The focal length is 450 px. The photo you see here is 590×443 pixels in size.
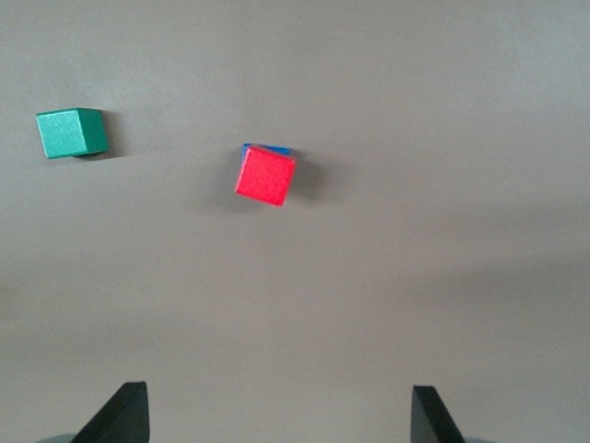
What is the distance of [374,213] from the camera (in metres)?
0.544

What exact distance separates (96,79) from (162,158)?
0.116 meters

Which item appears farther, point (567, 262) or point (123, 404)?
point (567, 262)

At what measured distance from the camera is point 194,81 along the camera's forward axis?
52.9 centimetres

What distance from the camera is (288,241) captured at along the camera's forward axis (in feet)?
1.829

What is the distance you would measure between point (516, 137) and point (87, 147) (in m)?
0.488

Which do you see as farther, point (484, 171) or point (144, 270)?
point (144, 270)

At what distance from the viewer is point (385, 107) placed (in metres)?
0.520

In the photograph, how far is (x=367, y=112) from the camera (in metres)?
0.523

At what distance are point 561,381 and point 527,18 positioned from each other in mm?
455

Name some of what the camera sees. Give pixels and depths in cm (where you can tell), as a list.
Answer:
- red block (266,177): 44.6 cm
- blue cube (271,148)

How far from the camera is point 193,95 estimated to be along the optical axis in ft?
1.747

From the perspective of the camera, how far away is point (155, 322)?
590 millimetres

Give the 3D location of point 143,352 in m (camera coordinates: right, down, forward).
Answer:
(-0.201, 0.174, 0.599)

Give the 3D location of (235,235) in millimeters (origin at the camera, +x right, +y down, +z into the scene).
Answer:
(-73, 17, 561)

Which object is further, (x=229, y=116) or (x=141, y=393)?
(x=229, y=116)

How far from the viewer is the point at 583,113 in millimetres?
506

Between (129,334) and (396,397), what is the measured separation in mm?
364
